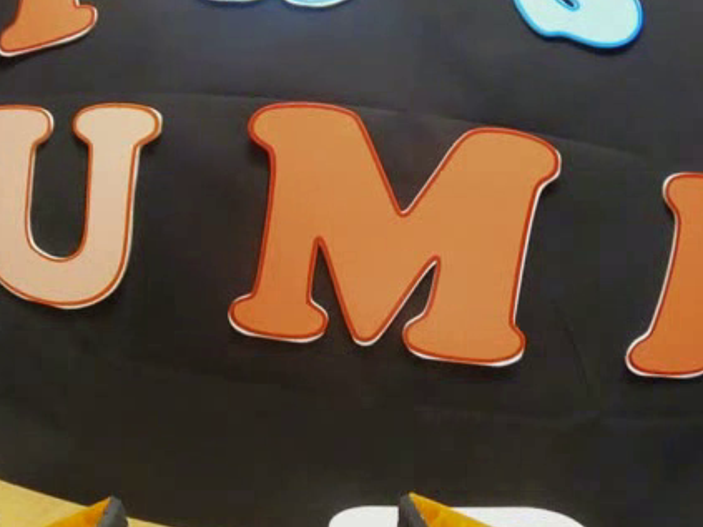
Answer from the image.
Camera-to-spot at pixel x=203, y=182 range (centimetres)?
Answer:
56.3
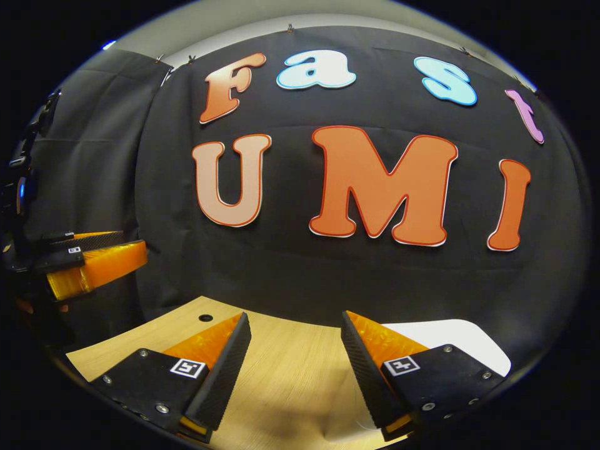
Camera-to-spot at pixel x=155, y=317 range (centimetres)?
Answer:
53.8
